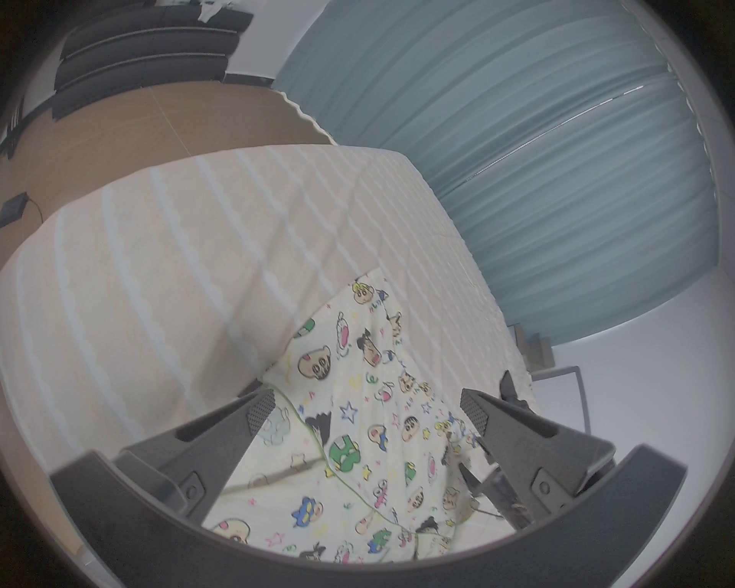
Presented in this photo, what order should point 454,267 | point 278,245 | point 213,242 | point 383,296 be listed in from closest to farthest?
point 213,242, point 278,245, point 383,296, point 454,267

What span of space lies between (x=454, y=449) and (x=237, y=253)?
0.578 metres

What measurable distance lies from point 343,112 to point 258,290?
155.4 centimetres

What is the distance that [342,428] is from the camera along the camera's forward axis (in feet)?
0.732

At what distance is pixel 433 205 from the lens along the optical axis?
90.3cm

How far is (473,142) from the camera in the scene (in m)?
0.907

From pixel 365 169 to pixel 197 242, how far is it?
20.51 inches

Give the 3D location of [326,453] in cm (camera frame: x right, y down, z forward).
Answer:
(-4.9, 19.3, 19.7)

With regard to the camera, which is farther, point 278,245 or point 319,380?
point 278,245

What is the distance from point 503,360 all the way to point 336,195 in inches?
41.30

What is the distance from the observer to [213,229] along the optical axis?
210 mm

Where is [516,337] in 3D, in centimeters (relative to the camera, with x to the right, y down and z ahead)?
(130.1, 37.6, 144.9)

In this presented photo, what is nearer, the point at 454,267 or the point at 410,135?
the point at 454,267

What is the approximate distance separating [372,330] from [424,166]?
4.093ft

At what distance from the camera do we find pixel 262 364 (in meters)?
0.201

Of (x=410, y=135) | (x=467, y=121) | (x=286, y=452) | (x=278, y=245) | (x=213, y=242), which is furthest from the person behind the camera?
(x=410, y=135)

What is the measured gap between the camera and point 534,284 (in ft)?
3.991

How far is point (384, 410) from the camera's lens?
0.936 feet

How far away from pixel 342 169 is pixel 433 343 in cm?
49.8

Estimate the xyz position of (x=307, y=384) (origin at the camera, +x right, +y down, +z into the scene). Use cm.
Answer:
(-6.6, 10.1, 20.6)

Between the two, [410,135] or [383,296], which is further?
[410,135]

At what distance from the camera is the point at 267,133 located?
3.054 feet

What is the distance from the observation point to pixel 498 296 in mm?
1419
